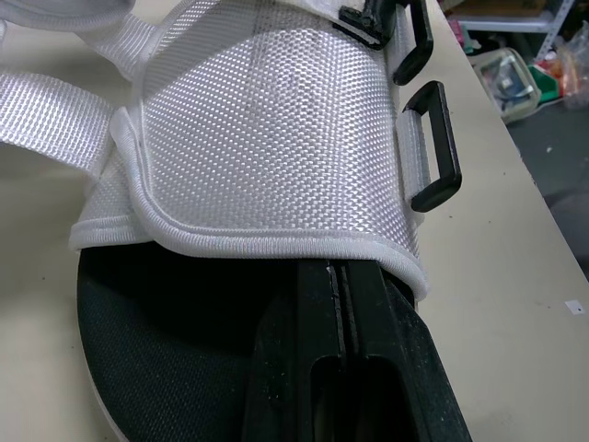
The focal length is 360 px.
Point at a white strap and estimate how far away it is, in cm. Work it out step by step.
Position in the image: (120, 41)
Edge pixels: (104, 56), (138, 18)
Apparent size = √((138 − 104)² + (56 − 18)²) = 51 px
Real size ≈ 2.4 cm
Distance = focal length × real size ÷ apparent size = 360 × 2.4 ÷ 51 = 16.9 cm
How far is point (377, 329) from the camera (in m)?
0.061
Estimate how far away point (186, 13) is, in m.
0.133
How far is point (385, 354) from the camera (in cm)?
5.7
